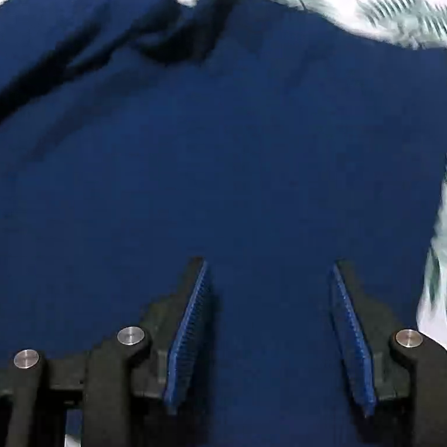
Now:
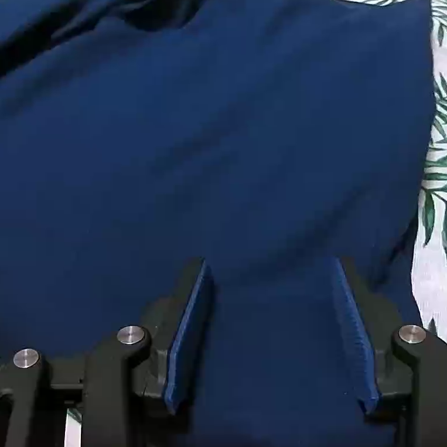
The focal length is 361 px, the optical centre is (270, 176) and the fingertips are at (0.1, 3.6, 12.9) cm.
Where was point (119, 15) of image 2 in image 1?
[134, 47]
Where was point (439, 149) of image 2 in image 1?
out of view
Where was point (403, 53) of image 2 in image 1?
[421, 102]
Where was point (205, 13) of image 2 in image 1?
[224, 51]
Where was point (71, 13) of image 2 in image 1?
[84, 42]
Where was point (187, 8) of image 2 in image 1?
[205, 44]
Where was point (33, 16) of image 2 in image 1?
[42, 43]
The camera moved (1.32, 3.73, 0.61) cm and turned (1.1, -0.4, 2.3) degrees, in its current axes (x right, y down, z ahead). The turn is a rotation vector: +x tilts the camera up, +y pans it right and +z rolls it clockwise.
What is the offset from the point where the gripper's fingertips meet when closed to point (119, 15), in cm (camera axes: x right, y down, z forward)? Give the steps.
Same point in image 1: (134, 47)
Lens distortion: too large to triangulate
Depth ≈ 23.9 cm
Right of the camera ≈ -11.6 cm
Down from the camera ≈ -12.4 cm
Offset = (right, down, depth) − fingertips = (-11.6, -12.4, 23.9) − (0.1, 3.6, 12.9) = (-11.7, -16.0, 11.0) cm
Between the fingers? no
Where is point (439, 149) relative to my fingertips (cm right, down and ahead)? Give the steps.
Same point in image 1: out of view, so can't triangulate
Depth ≈ 20.3 cm
Right of the camera ≈ 10.3 cm
Down from the camera ≈ -1.7 cm
Offset = (right, down, depth) − fingertips = (10.3, -1.7, 20.3) − (0.1, 3.6, 12.9) = (10.2, -5.3, 7.4) cm
Between the fingers? no
